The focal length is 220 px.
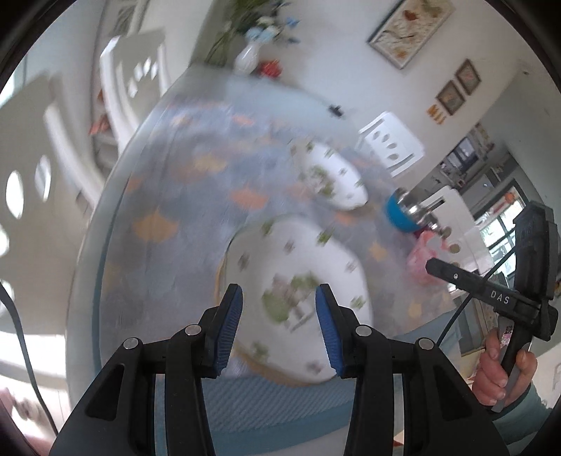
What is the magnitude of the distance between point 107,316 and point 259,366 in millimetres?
153

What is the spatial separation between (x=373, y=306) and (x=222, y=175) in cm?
31.1

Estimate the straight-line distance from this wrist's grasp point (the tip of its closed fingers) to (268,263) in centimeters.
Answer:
10.6

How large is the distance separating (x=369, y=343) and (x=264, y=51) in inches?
41.10

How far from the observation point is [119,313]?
0.157 metres

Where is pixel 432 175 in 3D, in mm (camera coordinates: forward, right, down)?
(3308, 3018, -1150)

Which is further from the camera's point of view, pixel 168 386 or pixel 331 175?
pixel 331 175

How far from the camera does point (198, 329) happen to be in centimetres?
7.6

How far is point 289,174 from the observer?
395 millimetres

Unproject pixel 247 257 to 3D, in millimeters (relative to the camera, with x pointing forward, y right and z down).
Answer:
(220, -32, 25)

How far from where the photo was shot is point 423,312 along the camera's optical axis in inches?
13.91

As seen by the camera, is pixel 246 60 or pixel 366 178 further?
pixel 246 60

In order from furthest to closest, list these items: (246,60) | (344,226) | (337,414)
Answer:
(246,60)
(344,226)
(337,414)

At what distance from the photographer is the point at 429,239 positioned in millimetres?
425

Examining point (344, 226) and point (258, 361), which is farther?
point (344, 226)

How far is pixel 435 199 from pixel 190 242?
2.557 ft

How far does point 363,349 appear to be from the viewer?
0.220 feet

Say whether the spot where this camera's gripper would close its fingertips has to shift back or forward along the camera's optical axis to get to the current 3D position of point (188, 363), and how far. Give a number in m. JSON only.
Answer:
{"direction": "back", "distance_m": 0.073}

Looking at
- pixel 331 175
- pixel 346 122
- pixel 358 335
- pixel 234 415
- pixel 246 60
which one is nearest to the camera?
pixel 358 335

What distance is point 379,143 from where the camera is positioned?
2.839ft

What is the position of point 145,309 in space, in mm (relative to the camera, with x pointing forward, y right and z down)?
(173, -130, 74)

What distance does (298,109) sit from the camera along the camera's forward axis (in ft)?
2.154

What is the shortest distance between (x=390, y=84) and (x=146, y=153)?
121.3 centimetres

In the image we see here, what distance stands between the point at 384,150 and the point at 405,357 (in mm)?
986

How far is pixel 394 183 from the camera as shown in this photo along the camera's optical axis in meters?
0.661

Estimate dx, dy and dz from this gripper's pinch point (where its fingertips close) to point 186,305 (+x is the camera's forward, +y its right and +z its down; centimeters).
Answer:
(6.5, -9.3, 3.8)

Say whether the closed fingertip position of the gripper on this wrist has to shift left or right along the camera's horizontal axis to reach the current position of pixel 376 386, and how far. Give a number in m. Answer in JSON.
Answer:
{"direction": "right", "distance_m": 0.029}
